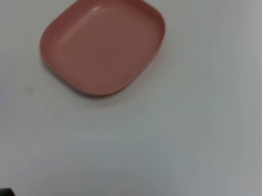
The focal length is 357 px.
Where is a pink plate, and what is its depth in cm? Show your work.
Position in the image: (102, 40)
Opposite edges: (63, 81), (143, 0)
Size in pixels = √((143 - 63)² + (81 - 0)²) = 114 px
True size ≈ 14.7 cm
Distance from the camera = focal length × true size / size in pixels = 357 × 14.7 / 114 = 46.0 cm
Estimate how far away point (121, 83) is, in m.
0.413
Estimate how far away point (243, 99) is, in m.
0.392
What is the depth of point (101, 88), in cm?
41.2
